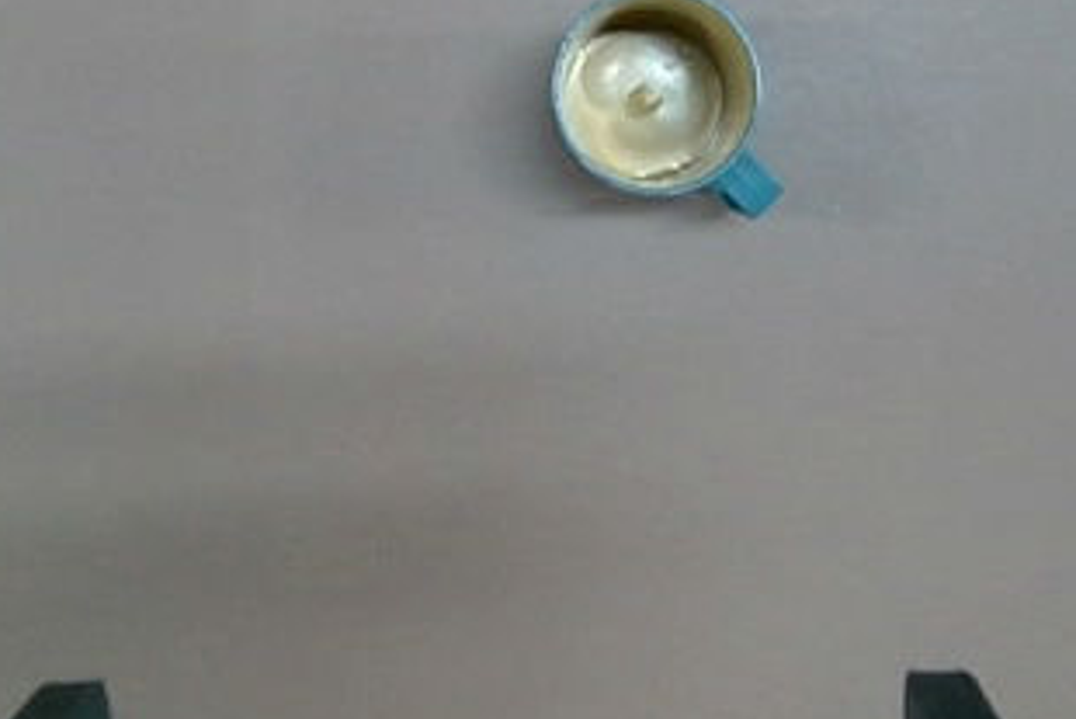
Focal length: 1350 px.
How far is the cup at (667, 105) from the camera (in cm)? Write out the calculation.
Physical size: about 8.7 cm
Opposite edges: (559, 125), (758, 90)
Apparent size = sqrt((758 - 559)^2 + (125 - 90)^2) = 202 px
Depth = focal length * physical size / apparent size = 1350 * 8.7 / 202 = 58.1 cm
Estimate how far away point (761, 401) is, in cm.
62.7
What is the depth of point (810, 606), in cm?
63.0
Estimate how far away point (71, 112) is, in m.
0.620
